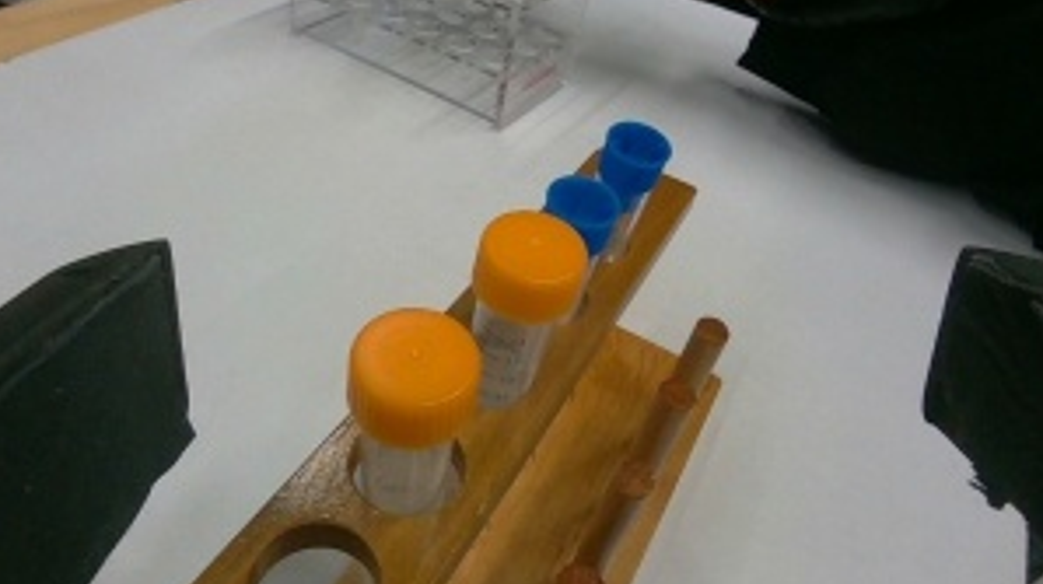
**Question:** Can the hand, opened 40 millimeters, get around the orange-capped tube at column 530, row 250?
**Answer:** yep

**Question:** Does a 40 millimeters opening suffice to grasp the orange cap at column 414, row 354 across its width?
**Answer:** yep

**Question:** Which one's further back, the orange-capped tube at column 530, row 250 or the orange cap at column 414, row 354?
**Answer:** the orange-capped tube

